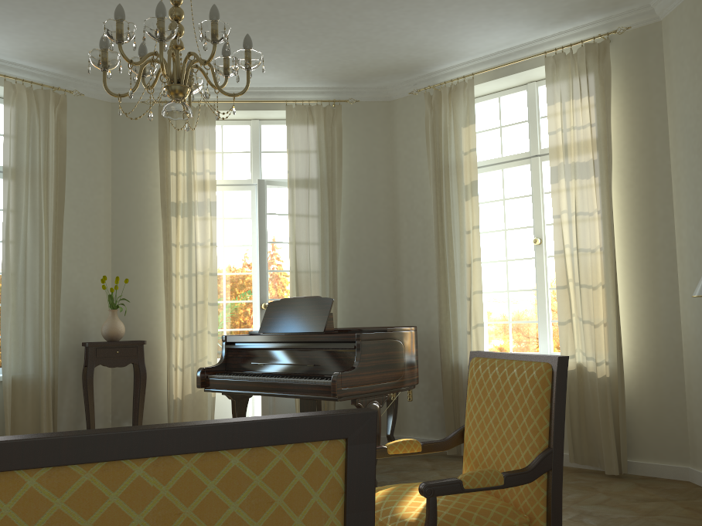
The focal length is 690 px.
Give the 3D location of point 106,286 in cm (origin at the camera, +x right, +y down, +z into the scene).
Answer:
(-238, 23, 670)

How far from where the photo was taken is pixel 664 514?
4.16 m

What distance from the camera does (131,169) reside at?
6855mm

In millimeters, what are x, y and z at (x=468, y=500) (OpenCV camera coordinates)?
(423, 860, 2461)

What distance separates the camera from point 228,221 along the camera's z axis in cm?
718

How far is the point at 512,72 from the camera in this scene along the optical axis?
20.1 ft

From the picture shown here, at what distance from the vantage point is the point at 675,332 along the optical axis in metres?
5.09

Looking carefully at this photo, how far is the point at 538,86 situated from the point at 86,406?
5081 mm

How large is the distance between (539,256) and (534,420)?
3.89 metres

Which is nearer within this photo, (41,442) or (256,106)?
(41,442)

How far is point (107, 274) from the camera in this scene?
22.1 feet

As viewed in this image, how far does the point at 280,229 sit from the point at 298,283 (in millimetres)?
709

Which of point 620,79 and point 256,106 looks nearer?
point 620,79

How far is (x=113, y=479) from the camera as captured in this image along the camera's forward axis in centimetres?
97

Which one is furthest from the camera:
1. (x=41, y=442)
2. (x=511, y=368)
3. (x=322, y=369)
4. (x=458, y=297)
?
(x=458, y=297)

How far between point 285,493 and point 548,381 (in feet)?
5.30

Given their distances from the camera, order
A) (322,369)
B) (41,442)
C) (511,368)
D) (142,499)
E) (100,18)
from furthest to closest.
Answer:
1. (100,18)
2. (322,369)
3. (511,368)
4. (142,499)
5. (41,442)

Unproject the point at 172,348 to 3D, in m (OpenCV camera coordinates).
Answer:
(-1.71, 0.82, 6.59)

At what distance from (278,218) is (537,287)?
2.65m

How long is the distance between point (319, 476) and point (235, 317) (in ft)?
20.1

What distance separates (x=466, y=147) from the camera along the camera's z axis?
6.15 metres

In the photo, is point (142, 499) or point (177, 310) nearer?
point (142, 499)

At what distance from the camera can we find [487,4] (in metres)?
5.18
